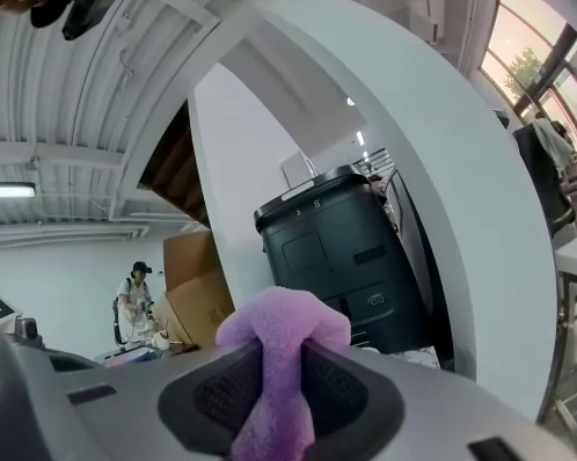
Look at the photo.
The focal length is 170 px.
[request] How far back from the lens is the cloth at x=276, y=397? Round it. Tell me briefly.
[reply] The cloth at x=276, y=397 is at a depth of 8cm.
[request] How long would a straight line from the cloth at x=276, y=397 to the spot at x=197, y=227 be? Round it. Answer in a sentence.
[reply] Taking depth into account, the cloth at x=276, y=397 and the spot at x=197, y=227 are 424cm apart.
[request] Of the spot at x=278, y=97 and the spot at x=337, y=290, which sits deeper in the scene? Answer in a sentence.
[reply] Between the spot at x=278, y=97 and the spot at x=337, y=290, the greater distance from the camera belongs to the spot at x=278, y=97.
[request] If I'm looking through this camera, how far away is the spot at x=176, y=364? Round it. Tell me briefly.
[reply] The depth at the spot at x=176, y=364 is 5cm.
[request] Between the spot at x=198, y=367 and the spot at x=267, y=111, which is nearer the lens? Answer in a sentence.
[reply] The nearer to the camera, of the spot at x=267, y=111 and the spot at x=198, y=367, is the spot at x=198, y=367.
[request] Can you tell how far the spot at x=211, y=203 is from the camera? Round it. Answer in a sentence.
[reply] The image puts the spot at x=211, y=203 at a depth of 91cm.
